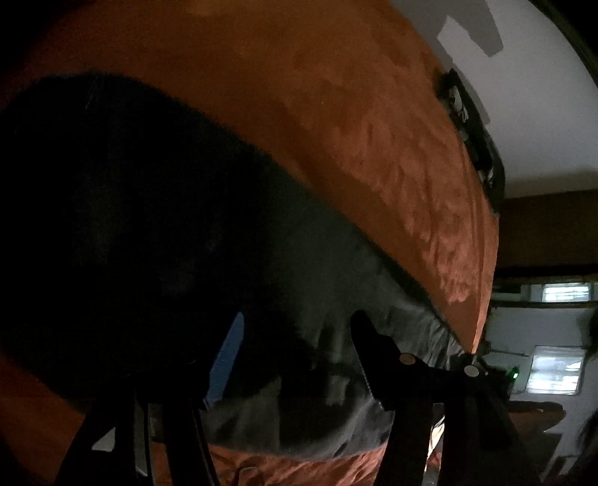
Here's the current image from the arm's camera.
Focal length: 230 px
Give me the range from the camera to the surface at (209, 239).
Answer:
approx. 0.152 metres
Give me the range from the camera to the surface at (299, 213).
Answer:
approx. 0.193 metres
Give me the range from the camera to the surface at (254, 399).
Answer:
approx. 0.161 metres
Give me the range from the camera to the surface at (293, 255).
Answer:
approx. 0.188 metres
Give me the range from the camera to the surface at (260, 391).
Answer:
approx. 0.165 metres
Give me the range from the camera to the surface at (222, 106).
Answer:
approx. 0.156 metres
